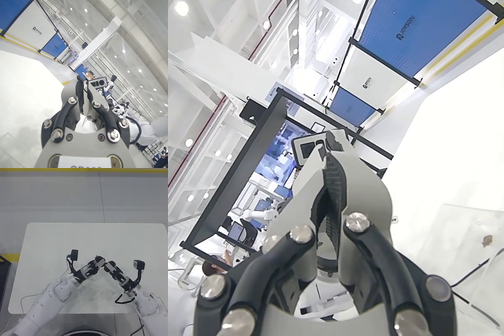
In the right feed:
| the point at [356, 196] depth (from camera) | 9.2 cm. |
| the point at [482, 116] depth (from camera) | 36.1 cm. |
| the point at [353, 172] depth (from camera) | 9.8 cm. |
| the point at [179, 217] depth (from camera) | 460.0 cm. |
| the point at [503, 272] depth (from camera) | 21.8 cm. |
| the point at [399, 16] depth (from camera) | 158.6 cm. |
